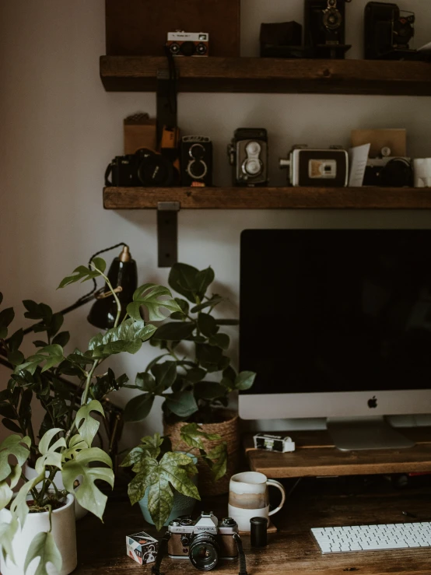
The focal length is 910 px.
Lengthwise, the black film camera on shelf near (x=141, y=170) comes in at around 14 centimeters.
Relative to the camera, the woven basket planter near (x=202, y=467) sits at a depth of 177 centimeters.
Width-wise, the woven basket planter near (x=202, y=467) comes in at 14 centimeters.
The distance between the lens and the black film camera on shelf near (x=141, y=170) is 176 centimeters.
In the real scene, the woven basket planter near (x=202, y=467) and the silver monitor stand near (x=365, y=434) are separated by 35 centimeters, point to point.
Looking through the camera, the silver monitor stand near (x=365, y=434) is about 187 centimeters away.
